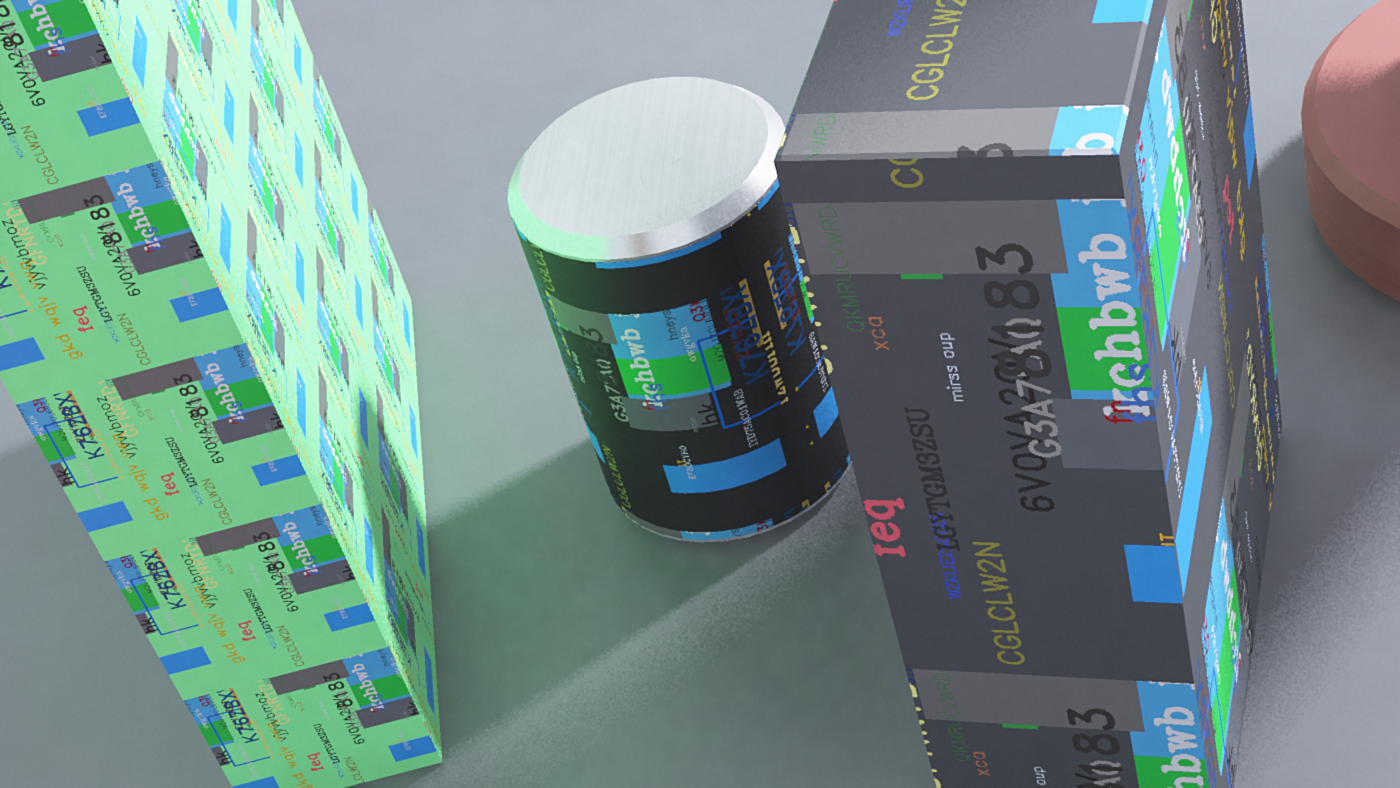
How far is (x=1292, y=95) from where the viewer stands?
0.755 metres

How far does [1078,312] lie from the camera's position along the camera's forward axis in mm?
441

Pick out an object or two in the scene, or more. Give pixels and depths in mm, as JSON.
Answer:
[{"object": "can", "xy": [682, 306], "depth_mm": 606}]

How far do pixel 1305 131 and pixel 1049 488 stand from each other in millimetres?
256

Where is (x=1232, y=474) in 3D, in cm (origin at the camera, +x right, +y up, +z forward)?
(12.3, -1.9, 55.7)

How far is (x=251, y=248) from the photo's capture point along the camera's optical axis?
0.566 metres

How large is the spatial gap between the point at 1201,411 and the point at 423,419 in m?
0.295

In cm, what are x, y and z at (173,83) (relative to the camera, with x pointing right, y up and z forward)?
(-11.6, 6.8, 53.1)

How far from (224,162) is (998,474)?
0.662ft

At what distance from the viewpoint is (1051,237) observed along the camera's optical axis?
0.431m

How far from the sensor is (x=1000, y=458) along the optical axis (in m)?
0.473

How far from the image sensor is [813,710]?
2.018ft

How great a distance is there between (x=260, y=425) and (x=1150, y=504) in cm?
20.4

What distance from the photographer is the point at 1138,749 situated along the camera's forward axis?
1.722 ft

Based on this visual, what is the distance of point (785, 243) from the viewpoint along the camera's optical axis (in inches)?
24.26

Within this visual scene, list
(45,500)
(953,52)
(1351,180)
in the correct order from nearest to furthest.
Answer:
(953,52), (1351,180), (45,500)

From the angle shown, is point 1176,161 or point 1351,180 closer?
point 1176,161

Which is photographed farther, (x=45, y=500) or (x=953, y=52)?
(x=45, y=500)
